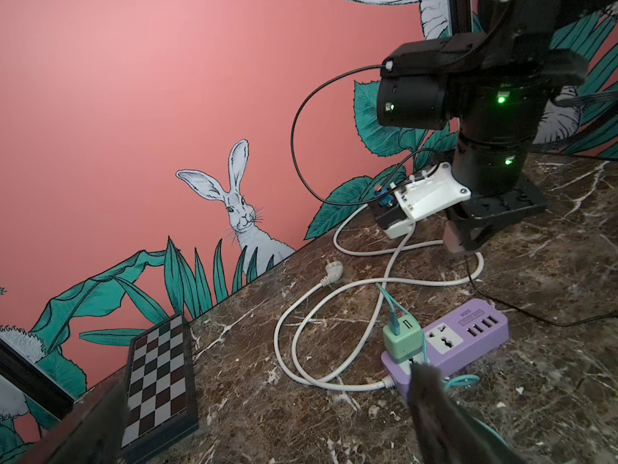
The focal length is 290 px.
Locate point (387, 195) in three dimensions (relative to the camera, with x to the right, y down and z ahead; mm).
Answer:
(85, -39, 341)

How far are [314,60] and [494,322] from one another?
0.56 meters

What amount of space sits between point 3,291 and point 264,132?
1.908 ft

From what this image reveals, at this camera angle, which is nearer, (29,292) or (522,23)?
(522,23)

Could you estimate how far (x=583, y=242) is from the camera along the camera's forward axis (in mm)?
498

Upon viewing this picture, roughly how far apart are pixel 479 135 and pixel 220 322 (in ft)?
1.77

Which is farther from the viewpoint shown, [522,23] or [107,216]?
[107,216]

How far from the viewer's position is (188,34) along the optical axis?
501mm

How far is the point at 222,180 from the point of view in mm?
611

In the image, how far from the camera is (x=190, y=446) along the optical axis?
0.41 m

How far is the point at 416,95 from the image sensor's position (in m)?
0.28

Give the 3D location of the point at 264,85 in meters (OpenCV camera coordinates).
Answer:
(-0.098, -0.287, 0.597)

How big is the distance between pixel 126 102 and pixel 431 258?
0.61 meters

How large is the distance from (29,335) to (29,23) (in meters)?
0.52

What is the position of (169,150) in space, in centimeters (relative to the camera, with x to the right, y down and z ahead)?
(-27.8, -15.2, 54.0)

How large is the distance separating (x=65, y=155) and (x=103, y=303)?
0.29 m

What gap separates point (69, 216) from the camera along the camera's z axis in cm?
48.2

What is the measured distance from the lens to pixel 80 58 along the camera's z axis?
1.411 ft

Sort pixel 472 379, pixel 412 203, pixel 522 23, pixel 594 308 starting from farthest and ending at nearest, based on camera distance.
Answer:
pixel 594 308, pixel 472 379, pixel 412 203, pixel 522 23

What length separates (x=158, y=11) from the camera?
1.536 ft

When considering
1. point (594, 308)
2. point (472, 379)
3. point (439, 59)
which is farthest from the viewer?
point (594, 308)

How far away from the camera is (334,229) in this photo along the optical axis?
74.0cm

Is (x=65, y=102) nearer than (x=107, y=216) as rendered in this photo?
Yes
